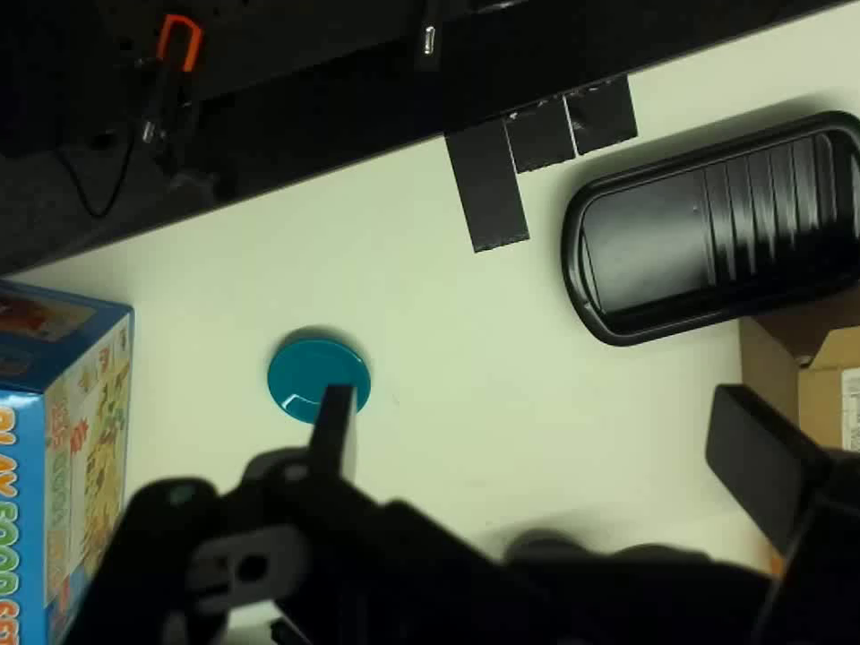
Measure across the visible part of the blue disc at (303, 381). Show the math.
Real size ≈ 9.7 cm
Endpoints: (269, 391), (365, 365)
Apparent size = √((365 − 269)² + (391 − 365)²) = 99 px
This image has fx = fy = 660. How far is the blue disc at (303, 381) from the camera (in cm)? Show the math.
Distance from the camera = focal length × real size ÷ apparent size = 660 × 9.7 ÷ 99 = 64.7 cm
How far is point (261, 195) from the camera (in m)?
0.58
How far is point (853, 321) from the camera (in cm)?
49.5
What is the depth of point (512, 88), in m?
0.55
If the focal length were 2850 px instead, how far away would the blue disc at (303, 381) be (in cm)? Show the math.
Distance from the camera = focal length × real size ÷ apparent size = 2850 × 9.7 ÷ 99 = 279.2 cm
